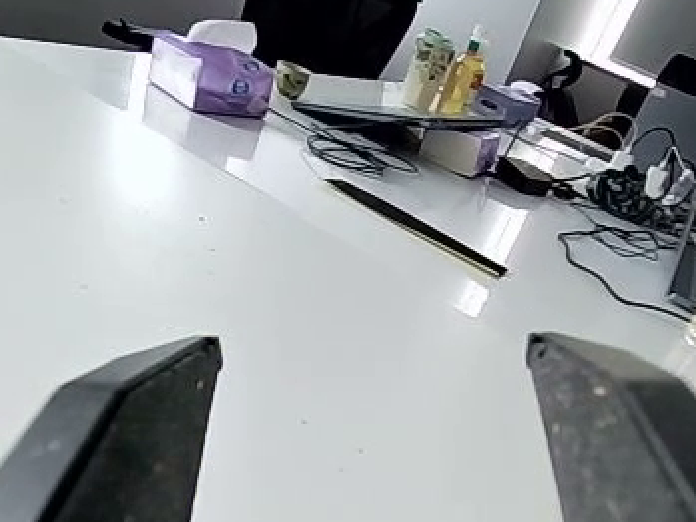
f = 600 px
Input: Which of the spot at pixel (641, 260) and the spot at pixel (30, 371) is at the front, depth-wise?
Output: The spot at pixel (30, 371)
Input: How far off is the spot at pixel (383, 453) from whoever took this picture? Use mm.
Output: 308 mm
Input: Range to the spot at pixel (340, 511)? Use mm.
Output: 265 mm
